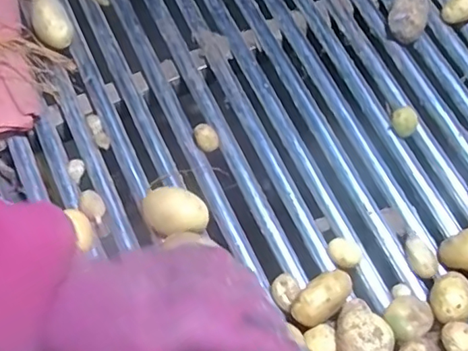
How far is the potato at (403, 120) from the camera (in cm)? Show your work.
Endpoints: (405, 106), (405, 138)
Actual span ~ 3.2 cm
Span in pixels = 138 - 106 = 32 px
Focal length ~ 530 px
Distance = focal length * actual span / span in pixels = 530 * 3.2 / 32 = 53.0 cm
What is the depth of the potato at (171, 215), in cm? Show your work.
Endpoints: (142, 212), (209, 212)
Actual span ~ 6.0 cm
Span in pixels = 209 - 142 = 67 px
Distance = focal length * actual span / span in pixels = 530 * 6.0 / 67 = 47.5 cm
